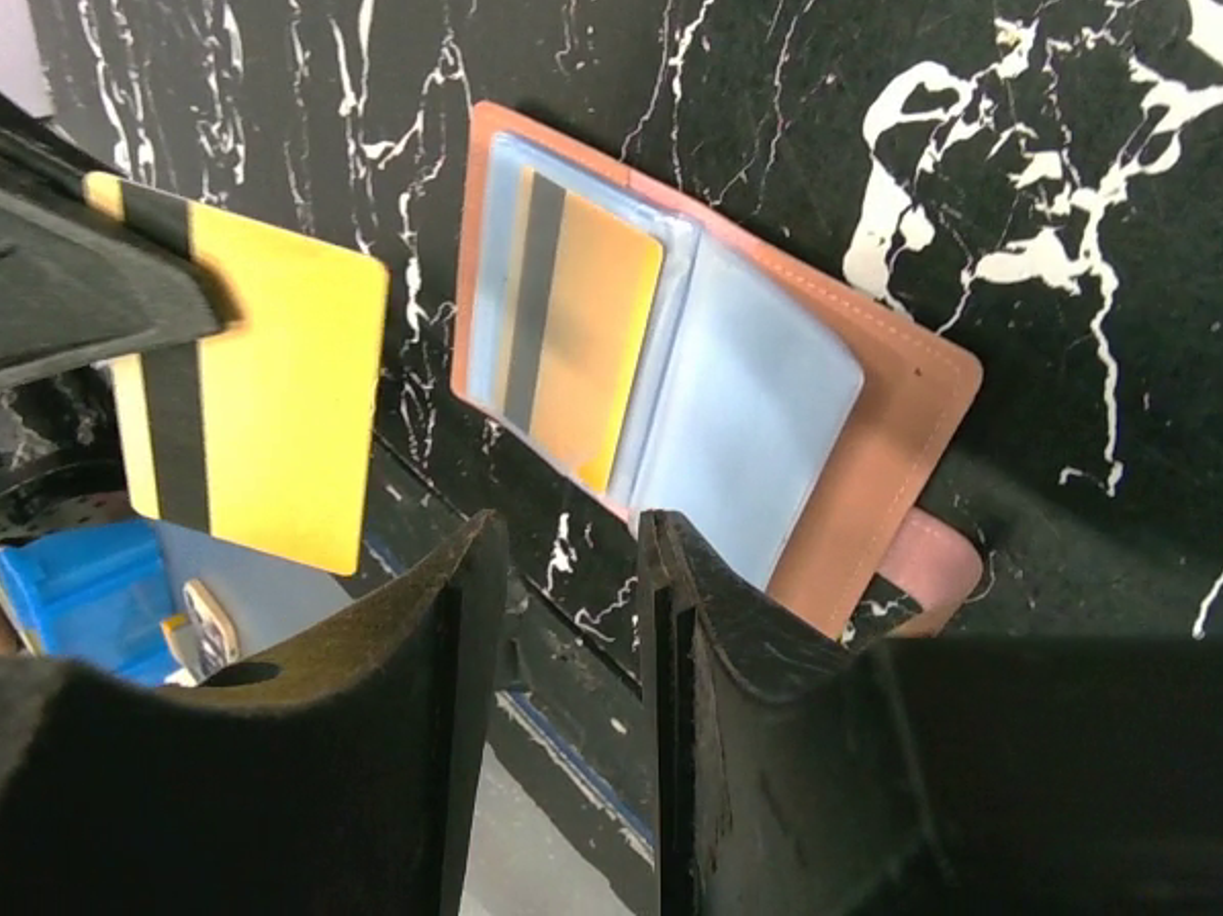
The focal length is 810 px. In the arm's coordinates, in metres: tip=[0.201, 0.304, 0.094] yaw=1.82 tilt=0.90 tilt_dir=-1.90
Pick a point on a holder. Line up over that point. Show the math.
Holder: pixel (890, 416)
Going straight down, the gripper lands at: (768, 426)
Error right in the image ≈ 0.025 m
Error up in the image ≈ 0.008 m
Image right, in the arm's axes = (cos(yaw), sin(yaw)) = (cos(1.82), sin(1.82)) = (-0.247, 0.969)
Image up, in the arm's axes = (-sin(yaw), cos(yaw)) = (-0.969, -0.247)
Move = error right * image right + error up * image up = 0.025 * (-0.247, 0.969) + 0.008 * (-0.969, -0.247) = (-0.014, 0.022) m
Goal = tip + move = (0.201, 0.304) + (-0.014, 0.022) = (0.187, 0.326) m
Length of the move = sqrt((-0.014)^2 + 0.022^2) = 0.026 m
Lined up already (within 0.02 m)? 0.026 >= 0.02, so no
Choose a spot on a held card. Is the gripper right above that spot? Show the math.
Held card: pixel (268, 416)
Going straight down, the gripper lands at: (768, 426)
Error right in the image ≈ -0.058 m
Error up in the image ≈ 0.013 m
Image right, in the arm's axes = (cos(yaw), sin(yaw)) = (cos(1.82), sin(1.82)) = (-0.247, 0.969)
Image up, in the arm's axes = (-sin(yaw), cos(yaw)) = (-0.969, -0.247)
Move = error right * image right + error up * image up = -0.058 * (-0.247, 0.969) + 0.013 * (-0.969, -0.247) = (0.002, -0.059) m
Goal = tip + move = (0.201, 0.304) + (0.002, -0.059) = (0.203, 0.245) m
Length of the move = sqrt(0.002^2 + (-0.059)^2) = 0.059 m
Lined up (within 0.02 m)? 0.059 >= 0.02, so no
